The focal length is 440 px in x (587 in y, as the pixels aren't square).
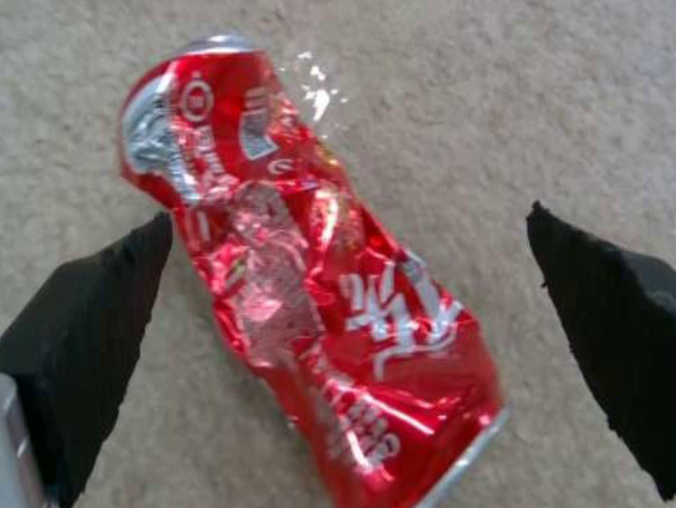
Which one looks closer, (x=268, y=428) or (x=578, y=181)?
(x=268, y=428)

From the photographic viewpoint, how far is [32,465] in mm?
69

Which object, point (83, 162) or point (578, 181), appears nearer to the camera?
point (83, 162)

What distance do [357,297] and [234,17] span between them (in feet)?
0.416

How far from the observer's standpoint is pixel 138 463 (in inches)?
5.68

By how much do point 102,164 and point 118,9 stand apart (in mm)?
62

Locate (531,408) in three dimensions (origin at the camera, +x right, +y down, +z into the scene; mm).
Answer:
(73, 44, 172)

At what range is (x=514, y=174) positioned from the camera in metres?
0.201

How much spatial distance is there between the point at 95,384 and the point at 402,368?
7.9 cm

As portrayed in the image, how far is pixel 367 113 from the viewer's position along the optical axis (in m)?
0.198

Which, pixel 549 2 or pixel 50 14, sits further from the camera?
pixel 549 2

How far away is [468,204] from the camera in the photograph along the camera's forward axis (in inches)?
7.59

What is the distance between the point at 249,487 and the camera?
0.486 ft

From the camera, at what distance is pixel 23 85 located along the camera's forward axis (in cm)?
17.5

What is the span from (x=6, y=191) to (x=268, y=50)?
11.6 cm

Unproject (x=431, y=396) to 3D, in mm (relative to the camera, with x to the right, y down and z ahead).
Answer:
(26, 29, 124)

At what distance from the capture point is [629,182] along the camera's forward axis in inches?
8.25
